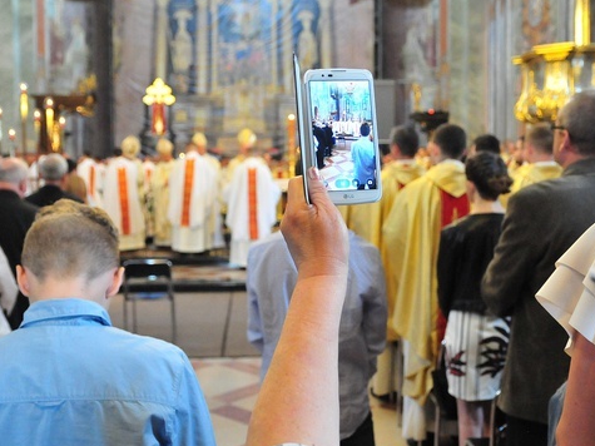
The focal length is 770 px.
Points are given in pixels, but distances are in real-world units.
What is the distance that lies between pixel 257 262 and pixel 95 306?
1088mm

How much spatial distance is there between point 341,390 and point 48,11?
18215 millimetres

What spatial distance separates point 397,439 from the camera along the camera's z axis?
5.08 m

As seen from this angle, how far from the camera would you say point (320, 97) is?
1362 millimetres

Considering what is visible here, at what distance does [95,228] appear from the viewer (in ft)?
6.55

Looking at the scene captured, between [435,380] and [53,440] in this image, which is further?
[435,380]

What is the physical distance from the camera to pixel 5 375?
168 cm

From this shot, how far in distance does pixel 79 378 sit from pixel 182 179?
11.5m

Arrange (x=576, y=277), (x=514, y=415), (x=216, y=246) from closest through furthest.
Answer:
(x=576, y=277) < (x=514, y=415) < (x=216, y=246)

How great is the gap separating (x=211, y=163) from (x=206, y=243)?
4.59ft

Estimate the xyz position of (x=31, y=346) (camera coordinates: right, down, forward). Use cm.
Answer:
(-59, 28, 171)

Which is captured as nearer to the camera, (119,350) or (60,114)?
(119,350)

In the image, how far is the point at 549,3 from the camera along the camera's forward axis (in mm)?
12160

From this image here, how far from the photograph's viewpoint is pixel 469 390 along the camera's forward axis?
12.2 ft

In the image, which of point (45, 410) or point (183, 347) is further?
point (183, 347)

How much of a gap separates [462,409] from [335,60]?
2127 cm

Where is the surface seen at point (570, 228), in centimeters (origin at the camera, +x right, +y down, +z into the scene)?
(96, 2, 269)

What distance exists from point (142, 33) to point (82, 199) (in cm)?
1893

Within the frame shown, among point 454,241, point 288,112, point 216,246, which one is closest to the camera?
point 454,241

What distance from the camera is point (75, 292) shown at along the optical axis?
1905 mm

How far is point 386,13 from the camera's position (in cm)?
2294

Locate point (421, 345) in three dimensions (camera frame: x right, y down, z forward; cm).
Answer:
(75, 74, 463)

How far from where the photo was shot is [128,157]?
1363cm
